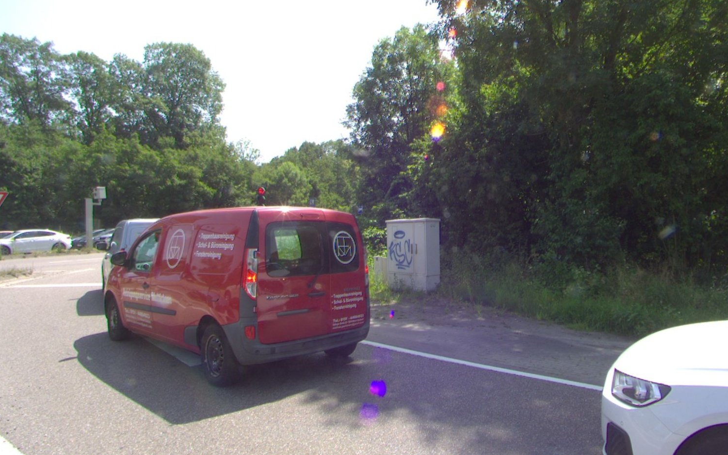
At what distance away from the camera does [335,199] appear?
254 feet

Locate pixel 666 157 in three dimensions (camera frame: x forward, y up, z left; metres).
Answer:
(10.07, 1.49, -6.67)

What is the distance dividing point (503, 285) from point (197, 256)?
6892 mm

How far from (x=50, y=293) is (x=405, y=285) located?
854 cm

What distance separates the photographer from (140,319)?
6404mm

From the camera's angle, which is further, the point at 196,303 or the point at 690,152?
the point at 690,152

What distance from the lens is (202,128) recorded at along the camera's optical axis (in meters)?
65.2

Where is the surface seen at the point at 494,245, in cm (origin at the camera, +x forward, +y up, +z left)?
(1256, -46, -349)

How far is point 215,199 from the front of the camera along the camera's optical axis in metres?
56.2

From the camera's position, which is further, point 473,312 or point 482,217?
point 482,217

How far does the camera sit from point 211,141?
2565 inches

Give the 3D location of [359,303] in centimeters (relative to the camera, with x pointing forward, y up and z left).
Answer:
(550, -83, 4)

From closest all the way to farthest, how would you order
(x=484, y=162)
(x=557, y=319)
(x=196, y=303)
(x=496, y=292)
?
(x=196, y=303) < (x=557, y=319) < (x=496, y=292) < (x=484, y=162)

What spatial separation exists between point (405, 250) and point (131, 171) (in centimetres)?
4658

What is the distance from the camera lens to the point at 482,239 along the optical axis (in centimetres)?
1275

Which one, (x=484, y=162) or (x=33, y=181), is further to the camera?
(x=33, y=181)

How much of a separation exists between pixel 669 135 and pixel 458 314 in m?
5.73

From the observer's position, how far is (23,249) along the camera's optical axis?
28126 millimetres

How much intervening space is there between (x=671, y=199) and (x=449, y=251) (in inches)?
221

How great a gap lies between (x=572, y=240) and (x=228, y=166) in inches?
2064

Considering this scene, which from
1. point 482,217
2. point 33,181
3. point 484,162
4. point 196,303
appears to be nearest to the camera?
point 196,303

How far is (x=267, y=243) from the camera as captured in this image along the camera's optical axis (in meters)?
4.76

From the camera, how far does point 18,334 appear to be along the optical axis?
761 centimetres
